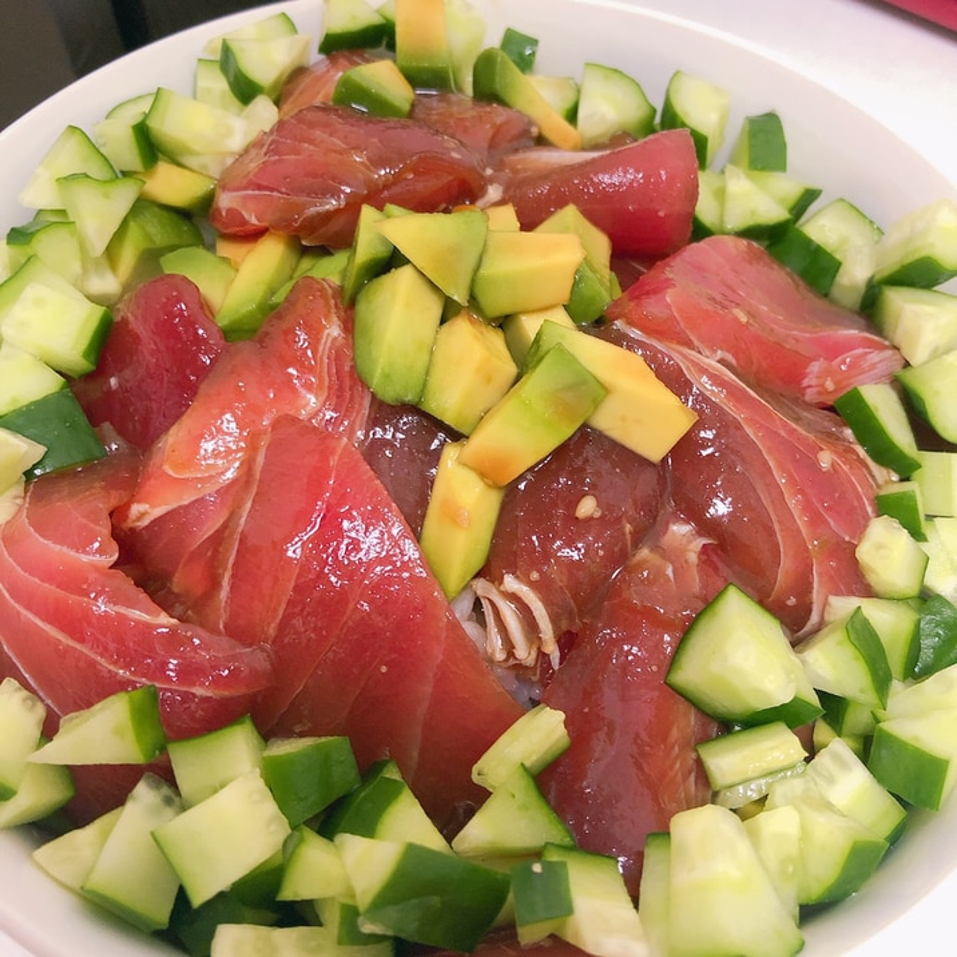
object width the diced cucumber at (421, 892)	14 mm
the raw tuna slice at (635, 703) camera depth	234 mm
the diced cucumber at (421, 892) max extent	24 mm
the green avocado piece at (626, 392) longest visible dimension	31 mm
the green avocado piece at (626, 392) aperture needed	14 mm
